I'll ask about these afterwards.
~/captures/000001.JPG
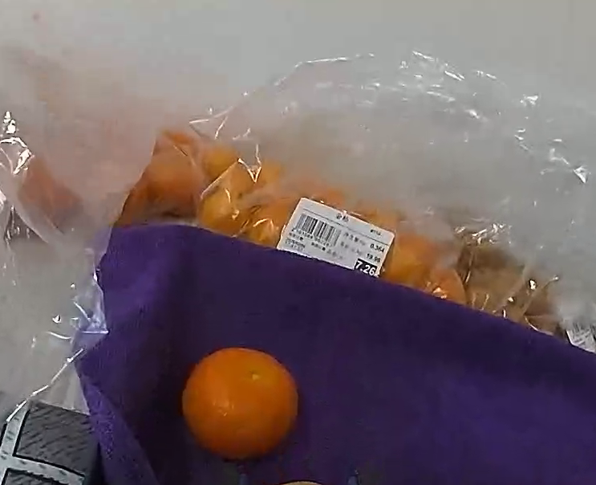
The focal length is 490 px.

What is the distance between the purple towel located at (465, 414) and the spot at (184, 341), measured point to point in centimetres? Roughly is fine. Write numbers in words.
fourteen centimetres
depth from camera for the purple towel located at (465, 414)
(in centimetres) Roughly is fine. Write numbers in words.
twenty-two centimetres
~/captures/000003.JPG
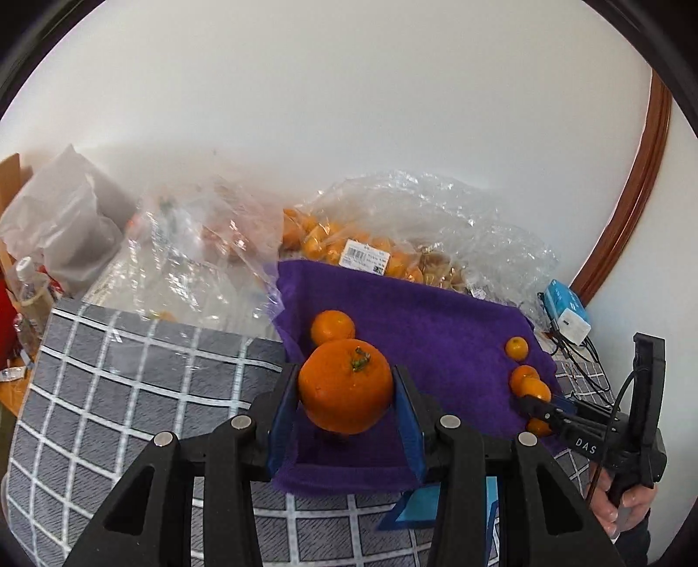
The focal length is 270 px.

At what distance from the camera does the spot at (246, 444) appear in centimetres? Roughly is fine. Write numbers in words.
seven centimetres
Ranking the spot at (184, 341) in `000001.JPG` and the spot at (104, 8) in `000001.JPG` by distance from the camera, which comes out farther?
the spot at (104, 8) in `000001.JPG`
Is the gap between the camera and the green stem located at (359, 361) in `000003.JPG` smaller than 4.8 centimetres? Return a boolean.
false
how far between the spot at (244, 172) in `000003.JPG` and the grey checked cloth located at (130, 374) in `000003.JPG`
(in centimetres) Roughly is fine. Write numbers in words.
thirty-two centimetres
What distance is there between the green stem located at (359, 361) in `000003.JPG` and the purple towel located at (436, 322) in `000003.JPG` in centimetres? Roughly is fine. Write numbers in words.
twenty-four centimetres
